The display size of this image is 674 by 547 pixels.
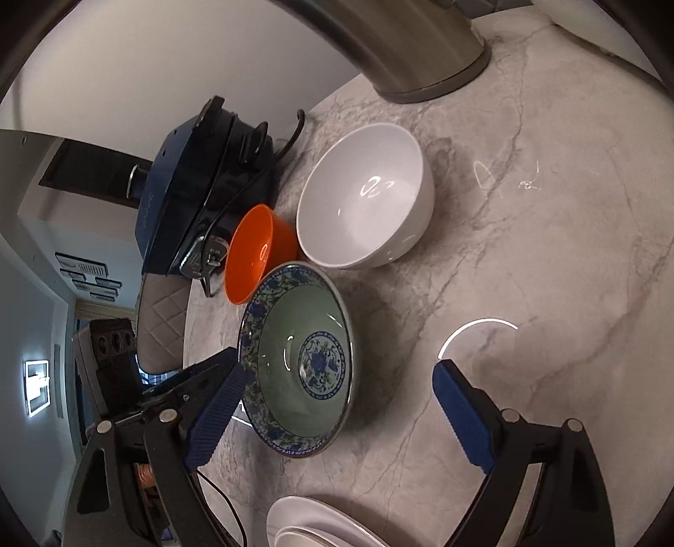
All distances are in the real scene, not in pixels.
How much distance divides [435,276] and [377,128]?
0.113 metres

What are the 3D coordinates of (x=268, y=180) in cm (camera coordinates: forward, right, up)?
(33.4, -10.0, 15.8)

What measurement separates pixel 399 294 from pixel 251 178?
0.254 meters

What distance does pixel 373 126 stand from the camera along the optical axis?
157 millimetres

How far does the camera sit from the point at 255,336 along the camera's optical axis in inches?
9.40

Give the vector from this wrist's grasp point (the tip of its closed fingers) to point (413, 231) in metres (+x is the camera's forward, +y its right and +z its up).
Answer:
(0.012, 0.042, 0.071)

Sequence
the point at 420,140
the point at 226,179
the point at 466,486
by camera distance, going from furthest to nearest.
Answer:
the point at 226,179
the point at 420,140
the point at 466,486

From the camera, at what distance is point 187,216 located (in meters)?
0.285

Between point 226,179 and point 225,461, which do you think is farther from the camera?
point 225,461

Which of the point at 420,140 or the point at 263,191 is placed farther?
the point at 263,191

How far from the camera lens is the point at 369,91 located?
25.4 centimetres

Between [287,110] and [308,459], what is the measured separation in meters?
0.920

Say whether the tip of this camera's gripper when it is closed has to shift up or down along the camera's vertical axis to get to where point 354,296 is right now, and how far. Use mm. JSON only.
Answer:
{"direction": "up", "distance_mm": 33}

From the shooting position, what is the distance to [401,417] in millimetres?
161

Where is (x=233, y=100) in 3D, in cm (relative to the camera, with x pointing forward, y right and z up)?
(63.0, -35.0, 63.4)

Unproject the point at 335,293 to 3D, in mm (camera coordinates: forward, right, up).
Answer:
(153, -2, -1)

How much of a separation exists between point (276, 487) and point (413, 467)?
0.643 ft

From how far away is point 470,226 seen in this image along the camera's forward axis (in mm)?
152

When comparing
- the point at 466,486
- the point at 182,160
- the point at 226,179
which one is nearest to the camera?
the point at 466,486

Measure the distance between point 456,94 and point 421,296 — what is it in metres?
0.192

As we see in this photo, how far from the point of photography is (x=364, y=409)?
183 mm

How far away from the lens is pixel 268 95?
629 millimetres

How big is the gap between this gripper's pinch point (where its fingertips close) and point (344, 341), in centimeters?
6.9

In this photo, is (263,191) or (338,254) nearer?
(338,254)

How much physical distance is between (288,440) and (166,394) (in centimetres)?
9.8

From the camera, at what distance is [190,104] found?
0.608 m

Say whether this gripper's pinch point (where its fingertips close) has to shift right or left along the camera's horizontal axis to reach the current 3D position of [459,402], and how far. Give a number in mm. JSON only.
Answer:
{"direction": "right", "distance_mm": 43}
